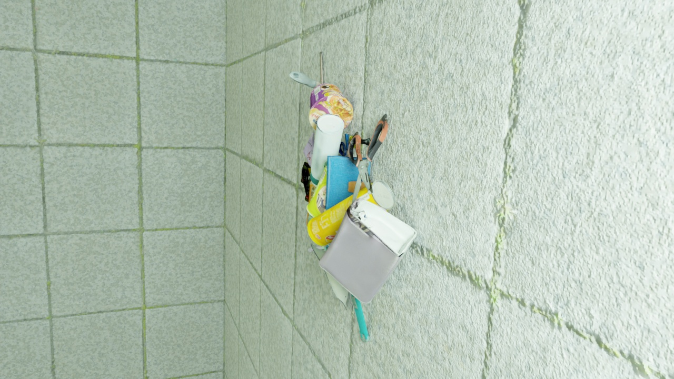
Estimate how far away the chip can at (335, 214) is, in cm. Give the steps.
Edge pixels: (309, 236), (391, 189)
Physical size across the line of sight ~ 20.9 cm
Size in pixels = sqrt((391 - 309)**2 + (236 - 189)**2) = 95 px
Focal length ~ 480 px
Distance from the camera = focal length * physical size / size in pixels = 480 * 20.9 / 95 = 105.6 cm
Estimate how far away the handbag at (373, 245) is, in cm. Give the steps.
Edge pixels: (389, 213), (341, 285)
Physical size across the line of sight ~ 18.0 cm
Size in pixels = sqrt((389 - 341)**2 + (285 - 213)**2) = 87 px
Distance from the camera = focal length * physical size / size in pixels = 480 * 18.0 / 87 = 99.3 cm
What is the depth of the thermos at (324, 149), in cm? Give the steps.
Edge pixels: (328, 114), (317, 184)
Physical size across the line of sight ~ 18.1 cm
Size in pixels = sqrt((328 - 317)**2 + (184 - 114)**2) = 71 px
Distance from the camera = focal length * physical size / size in pixels = 480 * 18.1 / 71 = 122.4 cm
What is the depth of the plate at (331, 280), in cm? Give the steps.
Edge pixels: (314, 243), (346, 307)
Physical size across the line of sight ~ 18.3 cm
Size in pixels = sqrt((346 - 314)**2 + (307 - 243)**2) = 72 px
Distance from the camera = focal length * physical size / size in pixels = 480 * 18.3 / 72 = 122.0 cm
